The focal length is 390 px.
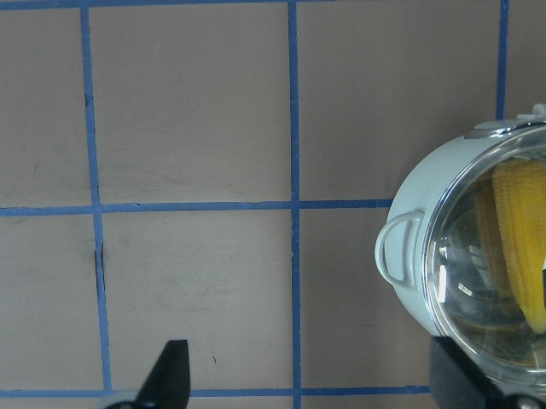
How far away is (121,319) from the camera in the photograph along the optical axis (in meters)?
0.490

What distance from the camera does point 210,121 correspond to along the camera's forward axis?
466mm

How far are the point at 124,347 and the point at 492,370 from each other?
41.4 centimetres

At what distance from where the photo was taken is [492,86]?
459 millimetres

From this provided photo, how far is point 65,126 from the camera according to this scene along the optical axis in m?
0.468

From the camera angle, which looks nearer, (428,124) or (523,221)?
(523,221)

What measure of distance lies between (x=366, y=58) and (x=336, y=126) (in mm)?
85

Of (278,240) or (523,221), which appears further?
(278,240)

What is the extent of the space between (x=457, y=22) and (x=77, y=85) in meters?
0.448

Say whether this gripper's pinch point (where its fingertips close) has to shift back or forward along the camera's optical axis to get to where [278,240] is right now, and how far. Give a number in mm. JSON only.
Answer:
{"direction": "forward", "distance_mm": 318}

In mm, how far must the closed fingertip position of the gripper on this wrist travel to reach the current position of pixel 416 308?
250

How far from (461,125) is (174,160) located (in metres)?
0.341

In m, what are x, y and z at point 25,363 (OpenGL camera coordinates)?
(-0.319, -0.203, -0.497)

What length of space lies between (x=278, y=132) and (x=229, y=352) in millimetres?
278

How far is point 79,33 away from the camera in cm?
45.7

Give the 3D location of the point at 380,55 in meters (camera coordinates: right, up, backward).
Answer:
(0.120, 0.172, -0.457)

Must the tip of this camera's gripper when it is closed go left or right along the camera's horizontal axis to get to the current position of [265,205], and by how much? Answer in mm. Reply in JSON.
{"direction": "left", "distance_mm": 25}

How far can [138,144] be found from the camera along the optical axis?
1.540 ft

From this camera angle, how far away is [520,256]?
391 mm

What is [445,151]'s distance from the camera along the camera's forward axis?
394mm

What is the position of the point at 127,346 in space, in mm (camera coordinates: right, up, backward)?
(-187, -179, -493)

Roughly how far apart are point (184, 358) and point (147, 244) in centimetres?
36.3

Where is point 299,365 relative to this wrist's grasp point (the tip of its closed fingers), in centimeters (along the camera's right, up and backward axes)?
(1.6, -14.4, -33.3)

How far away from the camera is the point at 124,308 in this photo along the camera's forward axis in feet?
1.603
